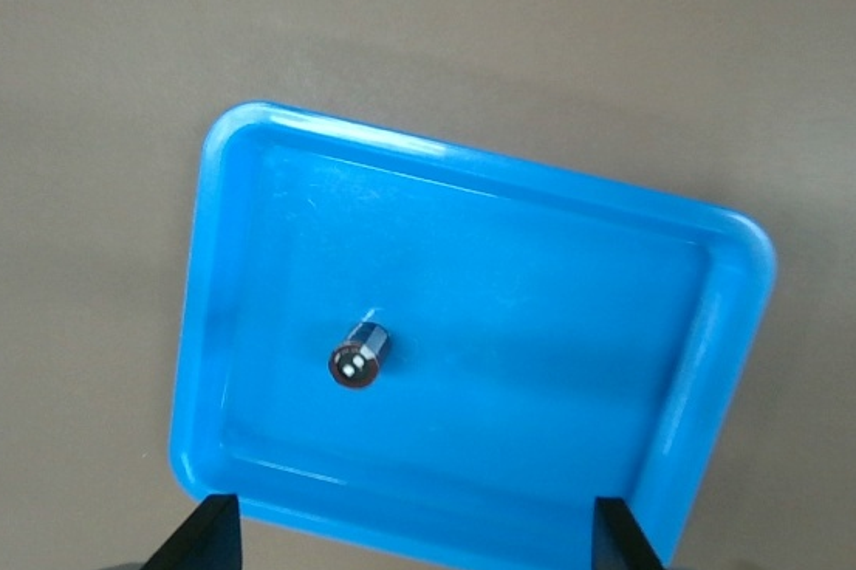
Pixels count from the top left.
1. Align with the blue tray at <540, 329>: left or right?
right
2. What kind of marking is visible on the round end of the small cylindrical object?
The round end shows small, bright whitish spots on a dark face.
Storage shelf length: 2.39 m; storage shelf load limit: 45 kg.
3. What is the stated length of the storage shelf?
2.39 m
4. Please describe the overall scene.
A rectangular container with rounded corners rests at an angle on a plain surface, with a single small cylindrical object inside it. Two dark gripper fingers are visible along the bottom edge of the view.
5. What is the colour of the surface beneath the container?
The surface is a greyish brown.
